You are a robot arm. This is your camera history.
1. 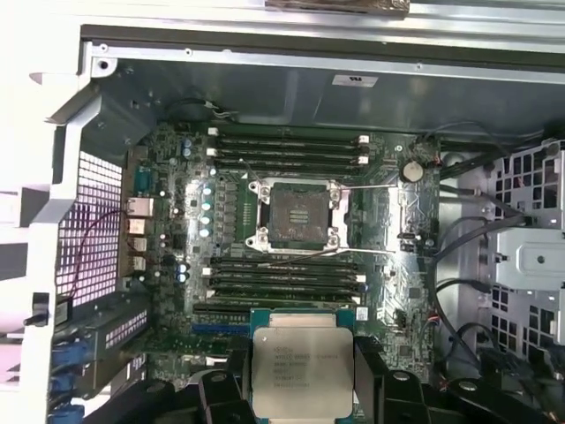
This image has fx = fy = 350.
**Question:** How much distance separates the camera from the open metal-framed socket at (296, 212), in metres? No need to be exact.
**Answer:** Approx. 0.35 meters.

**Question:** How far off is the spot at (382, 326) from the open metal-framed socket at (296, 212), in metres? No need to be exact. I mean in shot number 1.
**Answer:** Approx. 0.14 meters.

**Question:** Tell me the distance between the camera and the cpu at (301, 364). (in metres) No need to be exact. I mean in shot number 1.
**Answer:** Approx. 0.14 meters.

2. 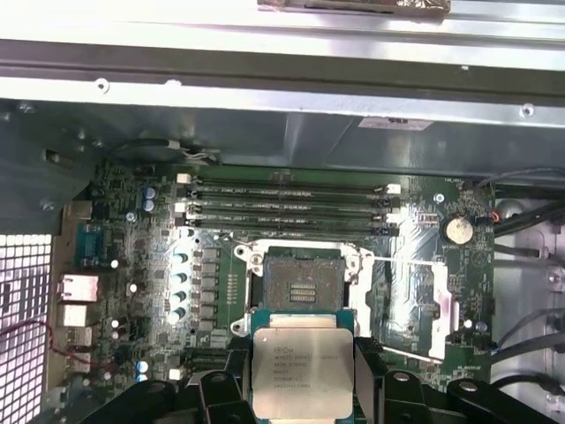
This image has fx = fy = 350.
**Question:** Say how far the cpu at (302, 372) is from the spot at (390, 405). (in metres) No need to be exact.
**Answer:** Approx. 0.06 meters.

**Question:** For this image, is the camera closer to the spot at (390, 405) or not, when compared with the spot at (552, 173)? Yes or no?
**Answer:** Yes.

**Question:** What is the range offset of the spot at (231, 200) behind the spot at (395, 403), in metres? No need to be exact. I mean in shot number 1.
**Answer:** Approx. 0.25 meters.

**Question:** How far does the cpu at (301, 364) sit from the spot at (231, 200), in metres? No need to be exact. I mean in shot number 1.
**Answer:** Approx. 0.23 meters.

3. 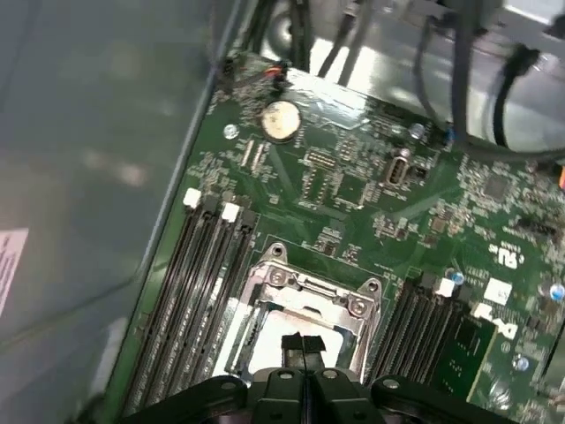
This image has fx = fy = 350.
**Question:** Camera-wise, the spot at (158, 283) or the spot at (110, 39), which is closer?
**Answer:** The spot at (110, 39).

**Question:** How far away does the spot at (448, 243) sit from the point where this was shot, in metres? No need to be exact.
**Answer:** Approx. 0.19 meters.

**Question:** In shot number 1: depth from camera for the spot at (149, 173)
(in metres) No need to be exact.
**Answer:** Approx. 0.35 meters.

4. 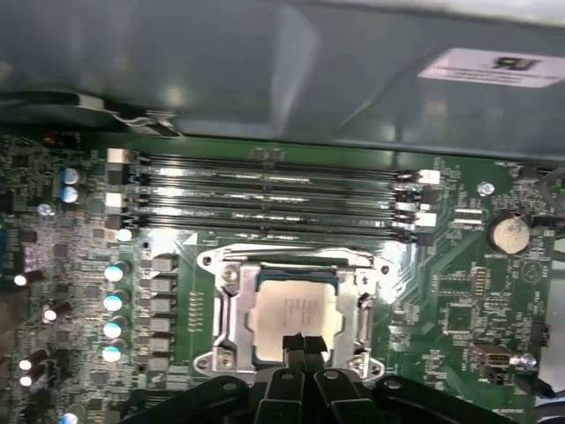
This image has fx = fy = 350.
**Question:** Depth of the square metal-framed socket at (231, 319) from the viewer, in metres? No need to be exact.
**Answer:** Approx. 0.18 meters.

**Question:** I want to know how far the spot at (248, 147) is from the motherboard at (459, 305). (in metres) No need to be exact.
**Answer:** Approx. 0.15 meters.

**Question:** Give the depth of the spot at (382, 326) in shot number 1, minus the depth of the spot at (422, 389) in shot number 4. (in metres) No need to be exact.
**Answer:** 0.25 meters.

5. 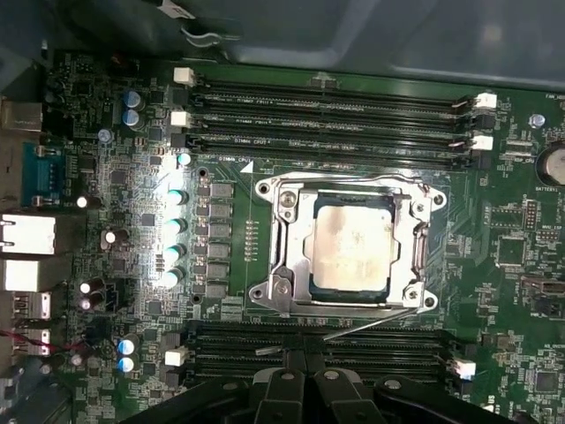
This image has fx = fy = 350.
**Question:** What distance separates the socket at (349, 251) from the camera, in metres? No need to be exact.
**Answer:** Approx. 0.18 meters.

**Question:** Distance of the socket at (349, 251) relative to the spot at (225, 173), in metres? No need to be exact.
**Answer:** Approx. 0.08 meters.

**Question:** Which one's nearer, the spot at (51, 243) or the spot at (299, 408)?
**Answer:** The spot at (299, 408).

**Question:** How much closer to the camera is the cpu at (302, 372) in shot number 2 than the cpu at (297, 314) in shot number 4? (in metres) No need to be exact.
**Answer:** 0.04 meters.

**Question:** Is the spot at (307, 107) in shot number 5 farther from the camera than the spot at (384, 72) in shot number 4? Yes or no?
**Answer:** Yes.

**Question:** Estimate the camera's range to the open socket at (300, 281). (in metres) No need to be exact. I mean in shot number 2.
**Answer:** Approx. 0.26 meters.

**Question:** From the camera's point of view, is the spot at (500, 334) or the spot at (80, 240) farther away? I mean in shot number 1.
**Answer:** The spot at (500, 334).

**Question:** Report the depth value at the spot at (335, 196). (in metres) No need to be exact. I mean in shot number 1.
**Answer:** Approx. 0.35 meters.

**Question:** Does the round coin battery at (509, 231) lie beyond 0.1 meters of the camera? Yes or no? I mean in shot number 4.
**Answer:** Yes.

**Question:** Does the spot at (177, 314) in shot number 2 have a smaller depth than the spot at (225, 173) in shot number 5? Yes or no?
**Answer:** No.

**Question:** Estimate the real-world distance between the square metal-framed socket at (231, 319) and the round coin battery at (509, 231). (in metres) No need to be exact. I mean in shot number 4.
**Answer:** Approx. 0.16 meters.

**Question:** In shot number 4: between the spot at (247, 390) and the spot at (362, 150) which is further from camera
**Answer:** The spot at (362, 150).

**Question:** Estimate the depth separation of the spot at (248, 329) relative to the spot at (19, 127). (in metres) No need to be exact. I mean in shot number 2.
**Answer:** Approx. 0.11 meters.

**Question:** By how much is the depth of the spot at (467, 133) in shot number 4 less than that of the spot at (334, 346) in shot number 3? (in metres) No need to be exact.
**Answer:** 0.05 meters.

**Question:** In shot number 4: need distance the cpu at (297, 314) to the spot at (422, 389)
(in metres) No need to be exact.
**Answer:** Approx. 0.08 meters.

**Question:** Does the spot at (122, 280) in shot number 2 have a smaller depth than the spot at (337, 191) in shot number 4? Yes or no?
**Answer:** No.

